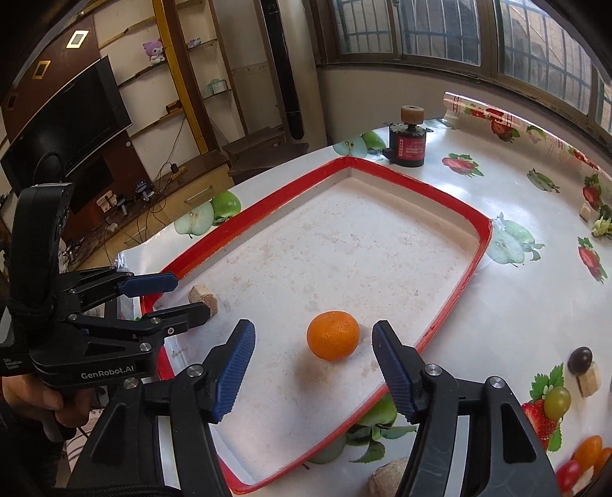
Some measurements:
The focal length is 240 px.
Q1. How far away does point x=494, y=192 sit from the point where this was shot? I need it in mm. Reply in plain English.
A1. 251 mm, roughly.

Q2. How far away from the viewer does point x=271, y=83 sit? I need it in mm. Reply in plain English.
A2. Approximately 1569 mm.

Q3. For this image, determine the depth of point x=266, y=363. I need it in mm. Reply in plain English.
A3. Point x=266, y=363 sits about 160 mm away.

